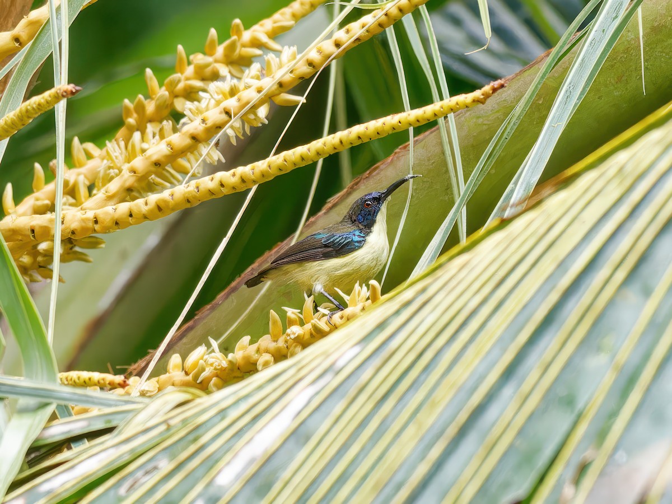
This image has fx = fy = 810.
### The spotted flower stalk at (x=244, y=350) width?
18 millimeters

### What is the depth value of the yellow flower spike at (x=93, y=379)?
395 millimeters

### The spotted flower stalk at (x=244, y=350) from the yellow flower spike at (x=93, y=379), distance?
78 millimeters

